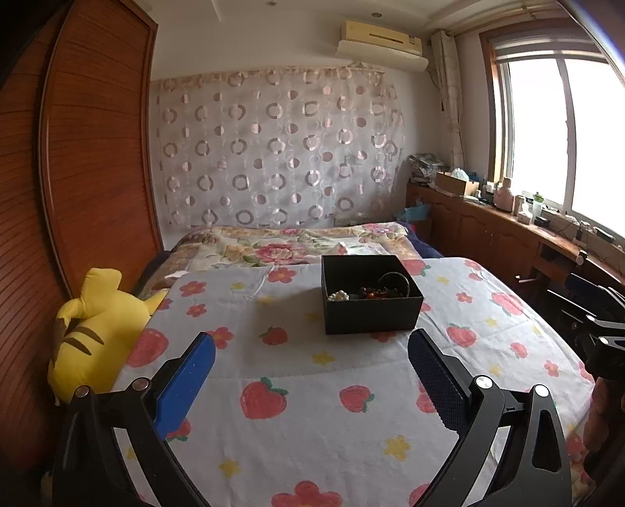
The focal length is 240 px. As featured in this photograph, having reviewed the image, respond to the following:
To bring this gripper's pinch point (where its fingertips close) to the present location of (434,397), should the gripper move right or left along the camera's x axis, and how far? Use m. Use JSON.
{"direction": "right", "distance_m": 0.049}

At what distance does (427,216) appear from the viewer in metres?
1.830

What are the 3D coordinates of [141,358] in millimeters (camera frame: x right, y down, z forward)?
(-225, 123, 239)

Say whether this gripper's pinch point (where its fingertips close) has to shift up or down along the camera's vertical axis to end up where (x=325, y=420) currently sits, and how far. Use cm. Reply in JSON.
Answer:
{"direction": "down", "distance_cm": 11.1}

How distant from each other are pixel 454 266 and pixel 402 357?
31.2 centimetres

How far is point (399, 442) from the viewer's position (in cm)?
16.3

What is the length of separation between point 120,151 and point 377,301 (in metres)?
1.113

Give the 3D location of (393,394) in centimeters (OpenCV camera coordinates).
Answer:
(8.4, 13.5, 21.4)

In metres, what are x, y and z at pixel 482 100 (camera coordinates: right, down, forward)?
(1.446, -1.407, 1.280)

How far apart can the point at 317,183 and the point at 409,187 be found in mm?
889

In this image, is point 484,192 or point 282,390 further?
point 484,192

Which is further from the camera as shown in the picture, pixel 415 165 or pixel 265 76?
pixel 415 165

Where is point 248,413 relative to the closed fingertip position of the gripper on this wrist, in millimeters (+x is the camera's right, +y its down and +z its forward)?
(-62, 109, 65)

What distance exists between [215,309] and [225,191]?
182.8 centimetres

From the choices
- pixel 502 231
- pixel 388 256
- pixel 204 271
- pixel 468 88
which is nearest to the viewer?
pixel 388 256

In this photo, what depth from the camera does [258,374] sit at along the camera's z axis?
0.241 metres

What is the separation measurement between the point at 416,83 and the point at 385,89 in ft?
1.302

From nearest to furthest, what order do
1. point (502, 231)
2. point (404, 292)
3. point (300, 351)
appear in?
point (300, 351)
point (404, 292)
point (502, 231)

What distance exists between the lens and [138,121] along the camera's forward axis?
2.539 feet

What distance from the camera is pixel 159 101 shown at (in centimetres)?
141.3

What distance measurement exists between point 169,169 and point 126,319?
177.8cm

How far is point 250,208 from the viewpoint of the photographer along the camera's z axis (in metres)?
2.025

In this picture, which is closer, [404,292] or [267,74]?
[404,292]

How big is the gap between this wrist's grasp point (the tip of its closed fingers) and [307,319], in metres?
0.202

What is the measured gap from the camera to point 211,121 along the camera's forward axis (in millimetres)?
1621

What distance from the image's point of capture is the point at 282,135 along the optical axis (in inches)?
70.51

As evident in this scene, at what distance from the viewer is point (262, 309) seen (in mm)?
349
